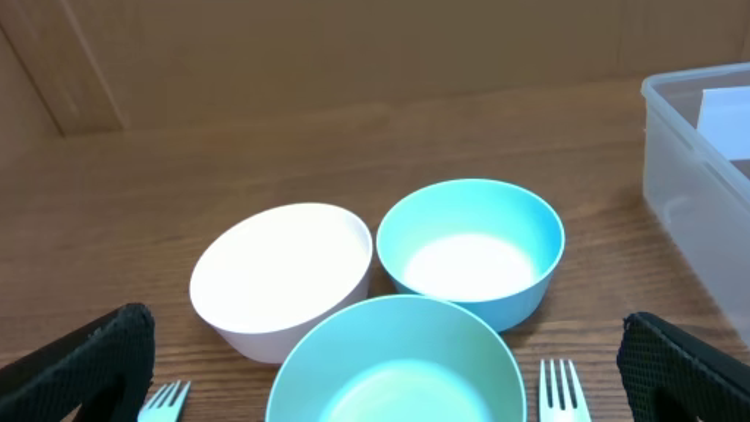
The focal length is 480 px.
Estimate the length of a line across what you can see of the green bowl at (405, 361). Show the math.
Physical span ≈ 11.3 cm
Edges: (287, 358), (513, 358)
Span in pixels = 513 − 287 = 226 px
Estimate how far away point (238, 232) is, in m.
0.36
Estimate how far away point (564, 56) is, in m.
0.57
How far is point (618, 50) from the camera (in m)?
0.57
